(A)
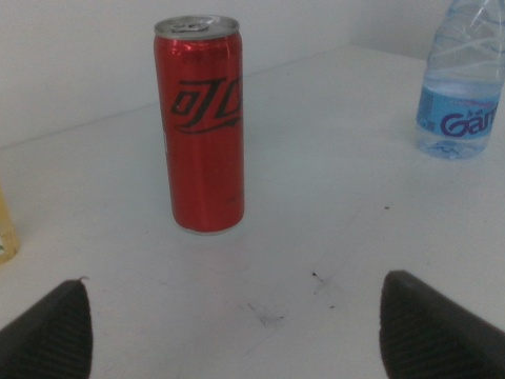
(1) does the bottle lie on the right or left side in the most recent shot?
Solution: Right.
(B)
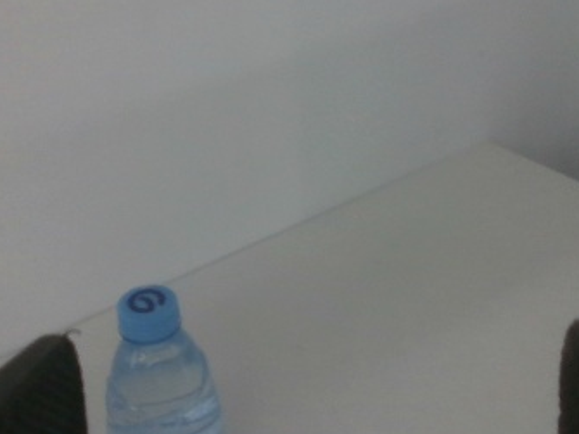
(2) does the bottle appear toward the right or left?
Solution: Left.
